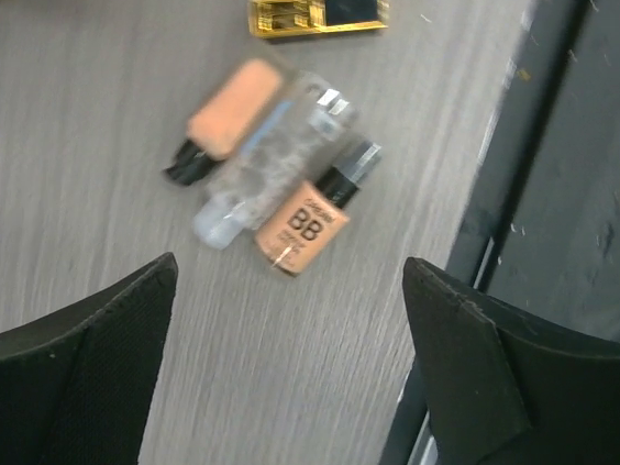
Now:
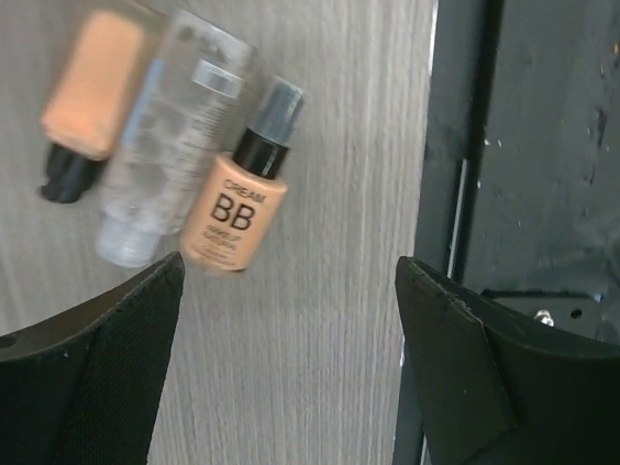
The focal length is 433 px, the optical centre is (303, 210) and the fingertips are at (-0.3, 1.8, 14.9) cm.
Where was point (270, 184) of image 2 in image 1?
[338, 211]
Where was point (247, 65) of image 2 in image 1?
[349, 121]
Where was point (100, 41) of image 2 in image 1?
[251, 77]
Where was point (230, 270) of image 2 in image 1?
[287, 271]
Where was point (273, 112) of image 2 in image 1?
[355, 159]
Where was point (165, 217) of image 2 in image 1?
[253, 214]
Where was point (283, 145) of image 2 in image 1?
[355, 185]
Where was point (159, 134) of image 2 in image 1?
[271, 152]
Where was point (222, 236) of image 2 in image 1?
[292, 241]
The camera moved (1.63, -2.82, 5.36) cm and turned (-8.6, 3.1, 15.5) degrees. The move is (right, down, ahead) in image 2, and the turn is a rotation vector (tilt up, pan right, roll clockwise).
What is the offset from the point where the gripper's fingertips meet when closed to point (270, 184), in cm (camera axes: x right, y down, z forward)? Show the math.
In image 1: (338, 211)
Lens distortion: small
Without the rotation = (338, 211) rotated by (8.6, -3.1, -15.5) degrees = (305, 140)
Shift in y = 140 - 184 = -44 px
Pixels from centre = 140 - 210 = -70 px
Depth = (focal length * move down - pixels from centre * move ahead) / shift = (433 * (-2.82) - (-70) * 5.36) / (-44) = (-1221.06 - (-375.2)) / (-44) = -845.86 / (-44) = 19.2 cm
Right of the camera = (x - centre x) * depth / focal length = (270 - 303) * 19.2 / 433 = -1.5 cm
Down from the camera = (y - centre y) * depth / focal length = (184 - 210) * 19.2 / 433 = -1.2 cm
From the fingertips = (right, down, depth) - fingertips = (-1.5, -1.2, 19.2) - (-0.3, 1.8, 14.9) = (-1.2, -3.0, 4.3) cm
Between the fingers? no
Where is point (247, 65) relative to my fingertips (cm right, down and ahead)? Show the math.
In image 1: (349, 121)
Lens distortion: small
Without the rotation = (349, 121) rotated by (8.6, -3.1, -15.5) degrees = (292, 45)
Shift in x = 292 - 247 = 45 px
Pixels from centre = 292 - 303 = -11 px
Depth = (focal length * move right - pixels from centre * move ahead) / shift = (433 * 1.63 - (-11) * 5.36) / 45 = (705.79 - (-58.96)) / 45 = 764.75 / 45 = 17.0 cm
Right of the camera = (x - centre x) * depth / focal length = (247 - 303) * 17.0 / 433 = -2.2 cm
Down from the camera = (y - centre y) * depth / focal length = (65 - 210) * 17.0 / 433 = -5.7 cm
From the fingertips = (right, down, depth) - fingertips = (-2.2, -5.7, 17.0) - (-0.3, 1.8, 14.9) = (-1.9, -7.5, 2.1) cm
Between the fingers? no
